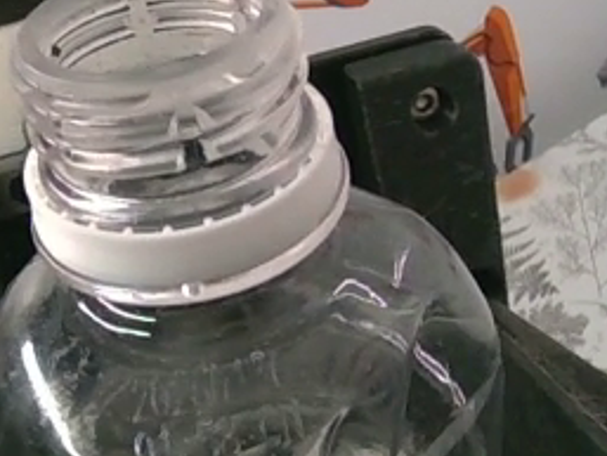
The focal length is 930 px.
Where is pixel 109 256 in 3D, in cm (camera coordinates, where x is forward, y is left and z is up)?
(8.9, 1.9, -0.3)

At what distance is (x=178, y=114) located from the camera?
3.35 inches

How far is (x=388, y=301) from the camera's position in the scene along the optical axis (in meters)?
0.10

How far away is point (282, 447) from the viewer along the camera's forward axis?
9.2 centimetres

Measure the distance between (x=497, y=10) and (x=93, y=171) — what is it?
0.76 metres

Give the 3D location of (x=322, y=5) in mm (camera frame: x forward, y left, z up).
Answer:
(754, -15, 182)

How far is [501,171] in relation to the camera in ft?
2.88

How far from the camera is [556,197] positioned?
748 mm

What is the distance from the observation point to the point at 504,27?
2.663ft

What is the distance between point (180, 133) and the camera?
0.09m

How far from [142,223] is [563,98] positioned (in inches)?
32.54

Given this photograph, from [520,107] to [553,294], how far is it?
24.5cm

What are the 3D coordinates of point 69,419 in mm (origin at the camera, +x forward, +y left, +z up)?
(101, 26, -21)

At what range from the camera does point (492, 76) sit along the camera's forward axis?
2.727 feet

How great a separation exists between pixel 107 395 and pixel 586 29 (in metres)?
0.82

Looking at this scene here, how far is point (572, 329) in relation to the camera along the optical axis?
0.64 m
